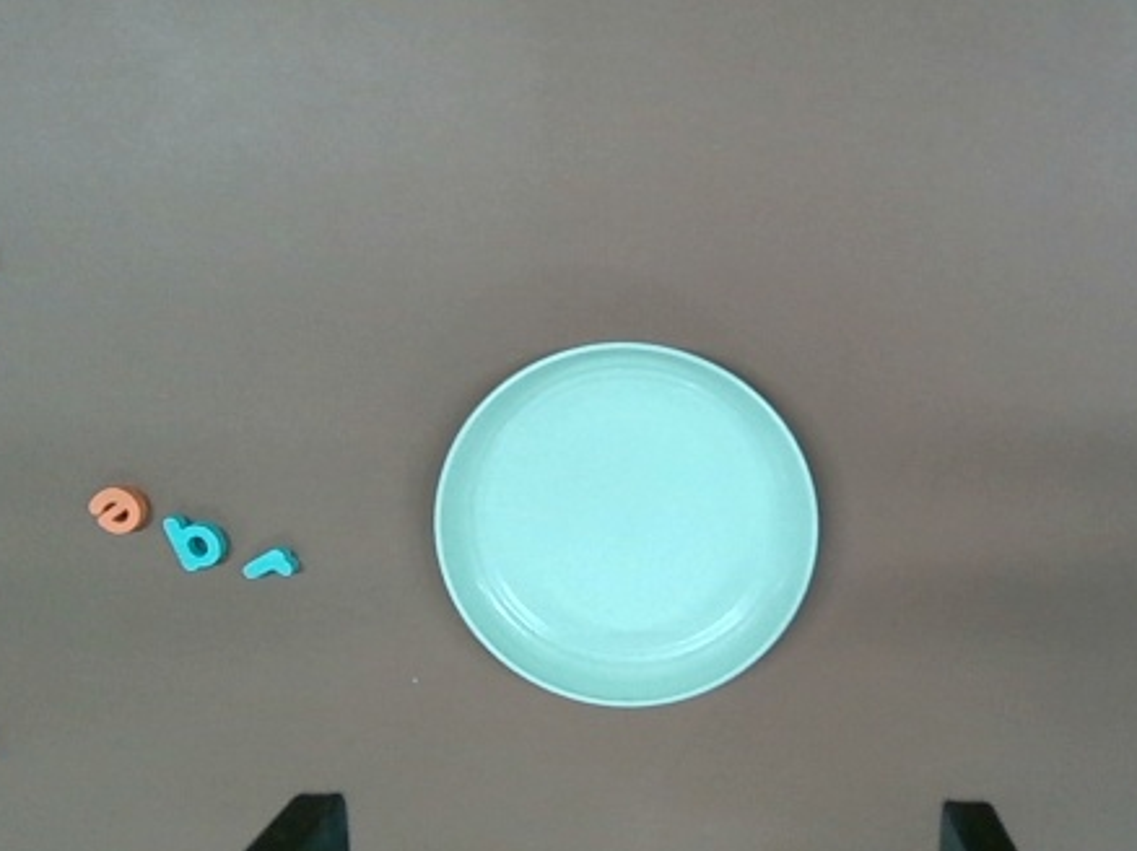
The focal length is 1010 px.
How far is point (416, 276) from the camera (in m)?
0.513
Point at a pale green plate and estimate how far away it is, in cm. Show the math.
Pixel: (629, 522)
Endpoints: (434, 525), (819, 525)
Size in the image = 819 - 434 = 385 px
Real size: about 19.9 cm
Distance from the camera = focal length * real size / size in the image = 1010 * 19.9 / 385 = 52.2 cm
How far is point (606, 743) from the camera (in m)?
0.575
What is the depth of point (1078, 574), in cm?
55.3
